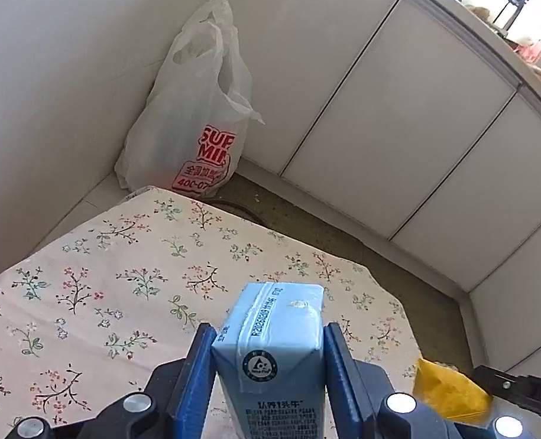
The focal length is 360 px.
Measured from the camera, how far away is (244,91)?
829 millimetres

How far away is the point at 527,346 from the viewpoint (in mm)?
804

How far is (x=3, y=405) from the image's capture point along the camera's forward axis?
209mm

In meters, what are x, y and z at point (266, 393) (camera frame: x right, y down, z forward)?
(-0.001, 0.054, 0.104)

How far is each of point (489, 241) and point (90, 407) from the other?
1.186 meters

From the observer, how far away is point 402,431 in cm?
6.5

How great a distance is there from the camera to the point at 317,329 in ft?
0.356

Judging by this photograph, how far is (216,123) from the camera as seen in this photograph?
78.6cm

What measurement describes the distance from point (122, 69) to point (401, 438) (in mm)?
692

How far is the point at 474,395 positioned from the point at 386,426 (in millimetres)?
166

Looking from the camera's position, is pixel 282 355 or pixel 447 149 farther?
pixel 447 149

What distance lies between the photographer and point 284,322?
0.366ft

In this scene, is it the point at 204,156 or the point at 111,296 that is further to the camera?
the point at 204,156

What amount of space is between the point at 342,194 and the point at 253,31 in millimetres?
525

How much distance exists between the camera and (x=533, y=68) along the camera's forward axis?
0.776m

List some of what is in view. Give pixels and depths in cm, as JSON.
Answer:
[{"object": "floral table", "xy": [70, 280], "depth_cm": 33.5}, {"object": "light blue milk carton", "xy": [273, 386], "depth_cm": 10.3}, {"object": "wrapper", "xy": [451, 393], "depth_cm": 18.2}]

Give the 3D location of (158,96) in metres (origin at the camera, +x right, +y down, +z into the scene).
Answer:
(-0.246, -0.277, 0.751)

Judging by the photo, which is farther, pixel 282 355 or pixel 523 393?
pixel 523 393
